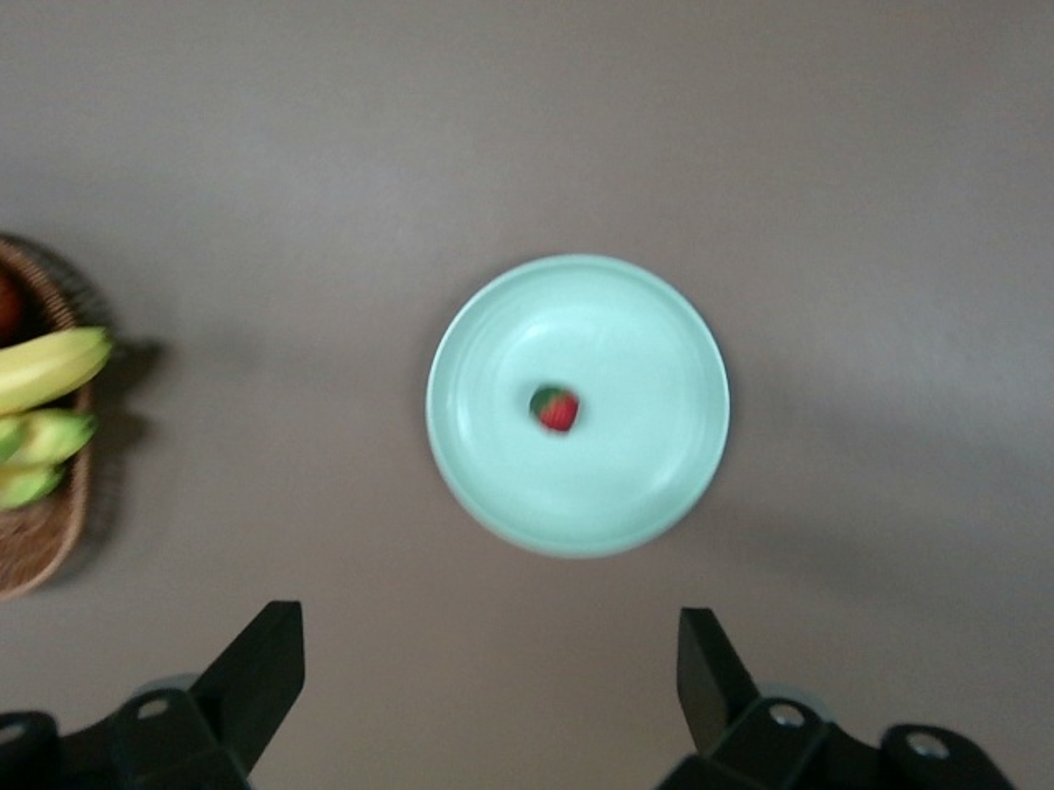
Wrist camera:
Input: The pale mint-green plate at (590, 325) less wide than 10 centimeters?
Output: no
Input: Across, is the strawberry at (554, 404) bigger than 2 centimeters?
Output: yes
